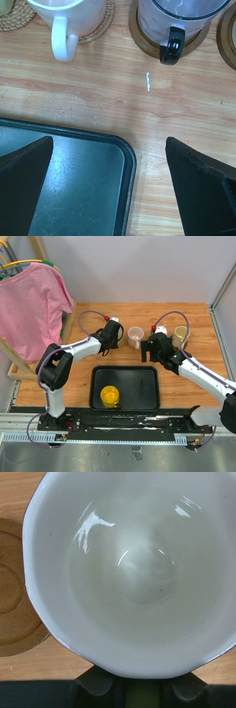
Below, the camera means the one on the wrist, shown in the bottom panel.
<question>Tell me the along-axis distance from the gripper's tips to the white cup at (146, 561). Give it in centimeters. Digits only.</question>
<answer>3.2</answer>
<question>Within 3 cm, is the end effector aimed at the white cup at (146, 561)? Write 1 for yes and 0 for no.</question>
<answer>0</answer>
